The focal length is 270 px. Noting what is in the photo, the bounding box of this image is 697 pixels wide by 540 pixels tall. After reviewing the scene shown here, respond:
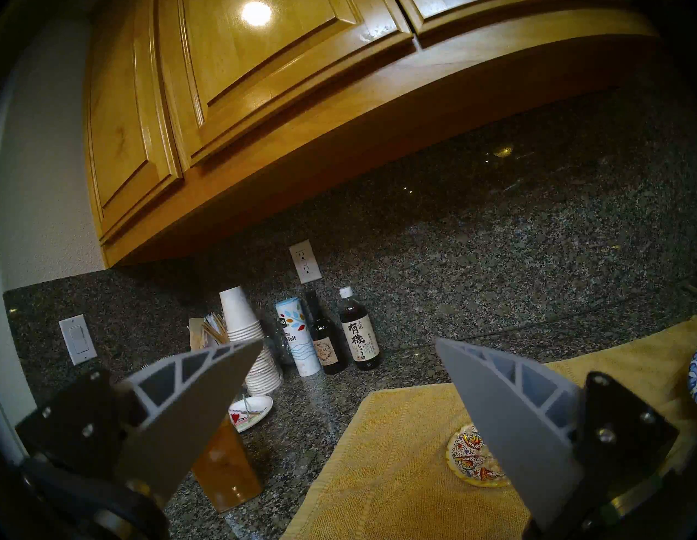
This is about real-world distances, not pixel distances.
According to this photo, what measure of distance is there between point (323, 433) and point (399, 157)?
0.58 meters

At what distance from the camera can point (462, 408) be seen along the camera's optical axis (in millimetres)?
380

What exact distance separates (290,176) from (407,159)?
0.28 m

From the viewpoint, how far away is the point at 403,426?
1.273 ft

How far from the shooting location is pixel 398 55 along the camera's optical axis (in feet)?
1.03

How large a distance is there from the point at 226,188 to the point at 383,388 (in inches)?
19.17

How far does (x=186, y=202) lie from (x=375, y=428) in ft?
1.75

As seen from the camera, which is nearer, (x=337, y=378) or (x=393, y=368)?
(x=393, y=368)

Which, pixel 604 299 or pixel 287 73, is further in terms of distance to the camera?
pixel 604 299

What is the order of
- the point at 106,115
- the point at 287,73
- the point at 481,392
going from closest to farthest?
the point at 481,392 → the point at 287,73 → the point at 106,115

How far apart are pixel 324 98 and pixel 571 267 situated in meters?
0.58

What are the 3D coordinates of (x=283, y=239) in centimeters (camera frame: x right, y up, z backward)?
(-18.2, 8.4, -74.8)

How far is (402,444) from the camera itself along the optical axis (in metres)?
0.35

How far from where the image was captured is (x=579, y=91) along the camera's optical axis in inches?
16.60

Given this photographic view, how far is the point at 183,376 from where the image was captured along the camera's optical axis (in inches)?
2.86

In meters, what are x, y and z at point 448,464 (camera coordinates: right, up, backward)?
(0.114, -0.220, -0.272)

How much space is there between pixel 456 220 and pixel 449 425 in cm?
41.6

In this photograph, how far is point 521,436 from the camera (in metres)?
0.06

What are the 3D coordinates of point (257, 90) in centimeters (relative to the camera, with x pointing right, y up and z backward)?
(-13.6, 27.0, -36.8)

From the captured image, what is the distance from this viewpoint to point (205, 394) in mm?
75

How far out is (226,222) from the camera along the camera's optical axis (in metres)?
0.66

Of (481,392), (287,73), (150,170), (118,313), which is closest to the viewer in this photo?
(481,392)

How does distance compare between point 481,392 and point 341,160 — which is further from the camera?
point 341,160
